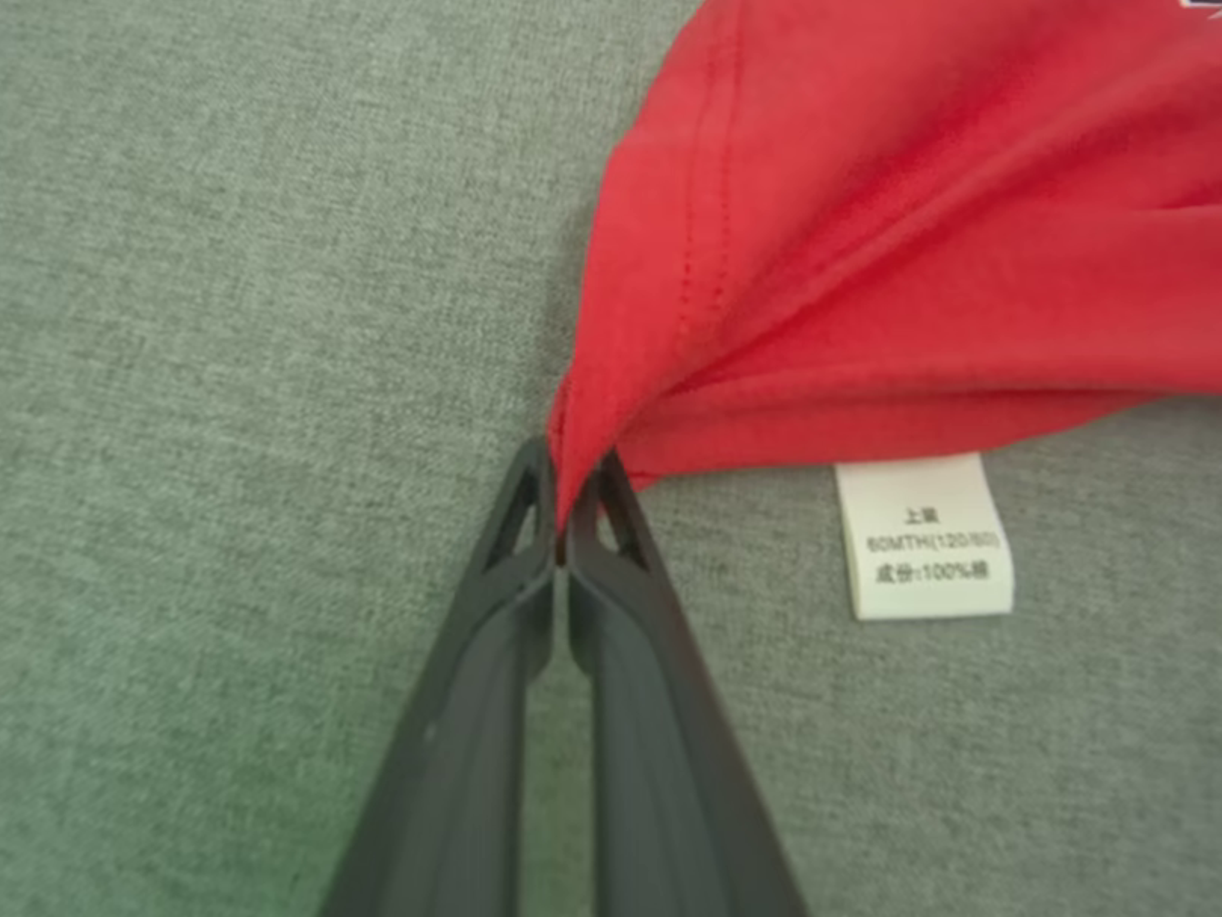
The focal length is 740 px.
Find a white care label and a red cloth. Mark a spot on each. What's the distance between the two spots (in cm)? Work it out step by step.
White care label: pixel (931, 564), depth ≈ 11.0 cm
Red cloth: pixel (1065, 160), depth ≈ 13.0 cm
Difference across the image ≈ 7.6 cm
Depth difference = 13.0 − 11.0 = 2.0 cm
Straight-line distance = √(difference across the image² + depth difference²) = √(7.6² + 2.0²) = 7.9 cm
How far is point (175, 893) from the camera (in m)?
0.088
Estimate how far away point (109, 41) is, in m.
0.135
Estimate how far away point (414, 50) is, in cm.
14.3
